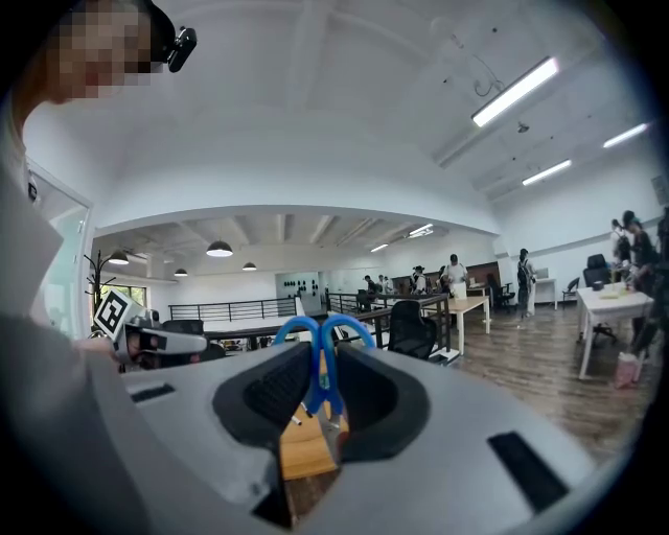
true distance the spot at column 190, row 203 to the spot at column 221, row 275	5.03 m
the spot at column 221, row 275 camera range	5.29 m
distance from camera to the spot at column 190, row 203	1.15 m
